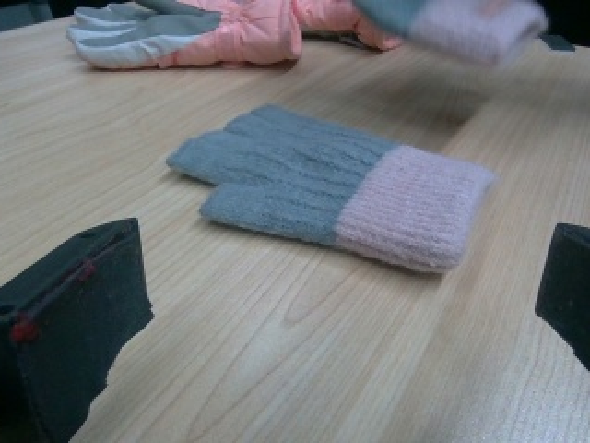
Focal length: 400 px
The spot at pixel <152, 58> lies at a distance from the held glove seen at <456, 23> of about 240 mm.
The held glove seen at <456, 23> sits 220 mm from the camera.
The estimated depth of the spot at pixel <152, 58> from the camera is 335 mm.
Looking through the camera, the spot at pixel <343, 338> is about 145 mm away.
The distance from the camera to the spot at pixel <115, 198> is 209 mm.
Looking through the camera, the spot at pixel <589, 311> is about 77 mm away.
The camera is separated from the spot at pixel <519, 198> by 206 mm.
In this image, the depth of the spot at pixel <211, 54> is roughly 334 mm.
